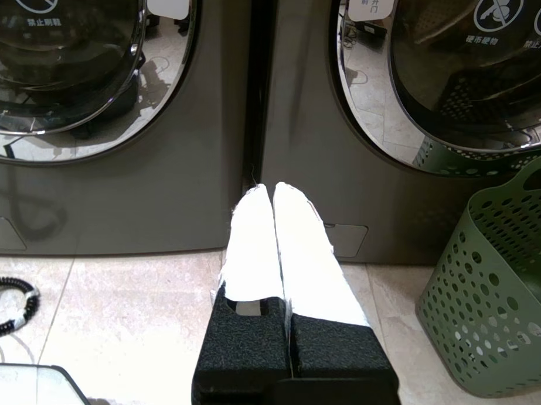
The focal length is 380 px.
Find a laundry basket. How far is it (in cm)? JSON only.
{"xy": [516, 305], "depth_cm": 51.5}
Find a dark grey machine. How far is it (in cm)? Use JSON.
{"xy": [54, 109], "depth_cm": 57.3}
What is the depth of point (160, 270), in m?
0.849
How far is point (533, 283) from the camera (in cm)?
84.0
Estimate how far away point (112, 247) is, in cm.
83.0
